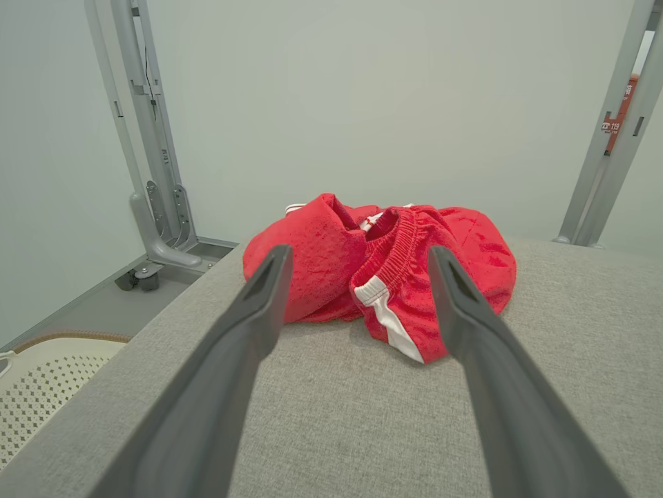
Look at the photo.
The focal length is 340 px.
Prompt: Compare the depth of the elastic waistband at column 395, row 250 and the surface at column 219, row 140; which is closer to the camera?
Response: elastic waistband at column 395, row 250

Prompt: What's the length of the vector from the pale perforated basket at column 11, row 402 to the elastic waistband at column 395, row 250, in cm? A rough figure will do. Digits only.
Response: 66

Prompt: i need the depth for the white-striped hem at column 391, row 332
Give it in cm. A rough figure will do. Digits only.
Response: 26

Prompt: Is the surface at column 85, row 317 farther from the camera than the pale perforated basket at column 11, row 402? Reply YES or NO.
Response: YES.

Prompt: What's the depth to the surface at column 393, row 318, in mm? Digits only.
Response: 256

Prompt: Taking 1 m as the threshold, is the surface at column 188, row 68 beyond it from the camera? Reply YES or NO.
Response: NO.

